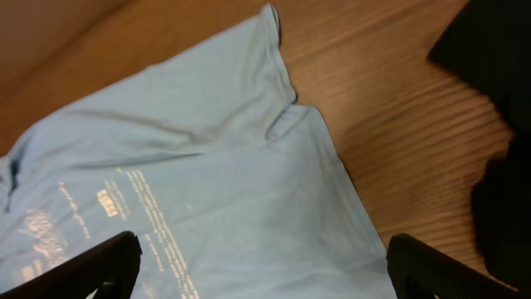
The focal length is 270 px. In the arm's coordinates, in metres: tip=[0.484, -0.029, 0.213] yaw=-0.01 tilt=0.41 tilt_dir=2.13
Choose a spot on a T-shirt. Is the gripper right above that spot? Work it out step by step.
T-shirt: pixel (185, 159)
Spot straight below the gripper: (308, 164)
Error right in the picture ≈ -0.156 m
Error up in the picture ≈ 0.000 m
Picture right, in the arm's axes = (cos(yaw), sin(yaw)) = (cos(-0.01), sin(-0.01)) = (1.000, -0.010)
Picture up, in the arm's axes = (-sin(yaw), cos(yaw)) = (0.010, 1.000)
Move = error right * picture right + error up * picture up = -0.156 * (1.000, -0.010) + 0.000 * (0.010, 1.000) = (-0.156, 0.002) m
Target = tip + move = (0.484, -0.029) + (-0.156, 0.002) = (0.328, -0.027) m
Length of the move = sqrt((-0.156)^2 + 0.002^2) = 0.156 m
Lined up (within 0.02 m)? 0.156 >= 0.02, so no
